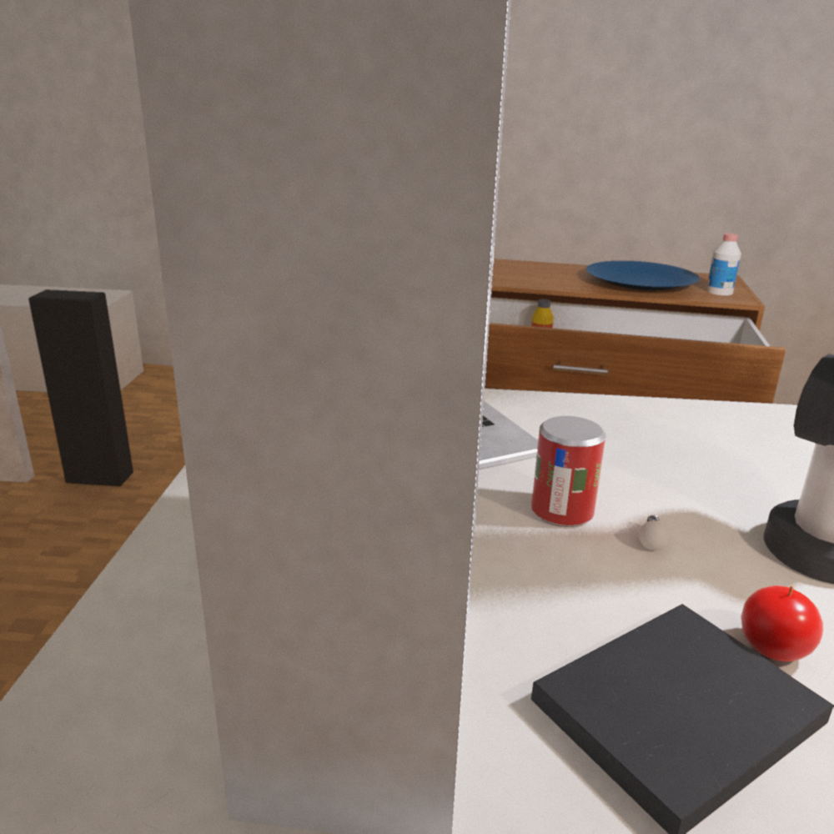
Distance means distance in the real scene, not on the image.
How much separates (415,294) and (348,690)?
0.801 feet

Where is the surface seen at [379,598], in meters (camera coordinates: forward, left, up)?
(0.401, 0.020, -0.100)

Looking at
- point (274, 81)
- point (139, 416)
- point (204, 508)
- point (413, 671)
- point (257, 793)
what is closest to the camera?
point (274, 81)

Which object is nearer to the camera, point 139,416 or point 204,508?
point 204,508

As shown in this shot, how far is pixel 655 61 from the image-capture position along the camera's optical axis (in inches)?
95.64

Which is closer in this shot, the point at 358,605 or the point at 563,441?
the point at 358,605

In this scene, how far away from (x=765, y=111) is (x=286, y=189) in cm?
260.3

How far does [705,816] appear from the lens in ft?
1.643

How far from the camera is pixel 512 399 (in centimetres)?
116.9

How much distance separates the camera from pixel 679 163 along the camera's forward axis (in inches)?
100.00

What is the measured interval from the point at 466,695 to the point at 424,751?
0.159 meters

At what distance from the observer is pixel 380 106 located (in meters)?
0.297

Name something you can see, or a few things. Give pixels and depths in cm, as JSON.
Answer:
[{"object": "can", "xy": [567, 470], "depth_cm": 79.8}, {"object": "bulb", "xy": [654, 534], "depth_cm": 77.7}]

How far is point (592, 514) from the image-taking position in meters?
0.837

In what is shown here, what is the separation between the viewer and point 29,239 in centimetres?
317.6

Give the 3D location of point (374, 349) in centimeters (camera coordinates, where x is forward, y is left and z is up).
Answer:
(34.1, 2.0, 3.2)

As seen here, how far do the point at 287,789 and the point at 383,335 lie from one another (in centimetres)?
31.9

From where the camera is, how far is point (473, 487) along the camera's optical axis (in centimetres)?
36.6
